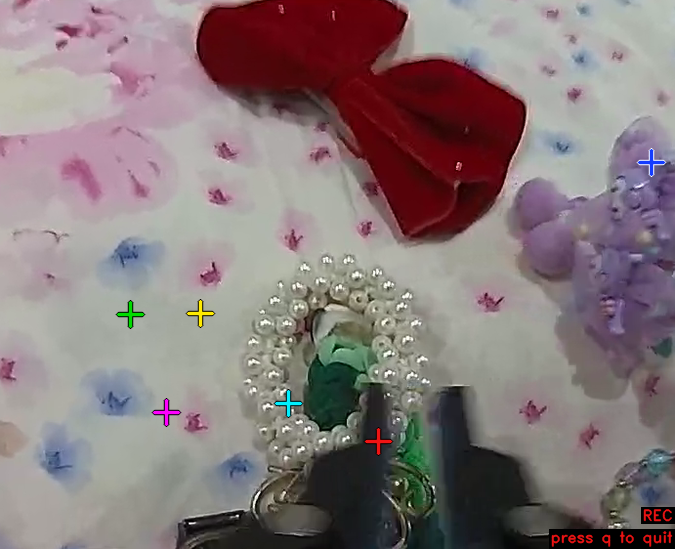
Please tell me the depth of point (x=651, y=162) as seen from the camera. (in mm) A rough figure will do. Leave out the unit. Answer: 148
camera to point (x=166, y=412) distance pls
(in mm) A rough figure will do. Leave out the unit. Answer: 164
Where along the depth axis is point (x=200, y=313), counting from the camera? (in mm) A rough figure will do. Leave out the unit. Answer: 177
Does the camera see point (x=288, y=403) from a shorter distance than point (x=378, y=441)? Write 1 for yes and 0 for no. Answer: 0
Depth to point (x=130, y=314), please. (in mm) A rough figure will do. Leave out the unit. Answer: 171
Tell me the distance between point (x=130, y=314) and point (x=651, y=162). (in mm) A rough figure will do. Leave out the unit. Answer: 155
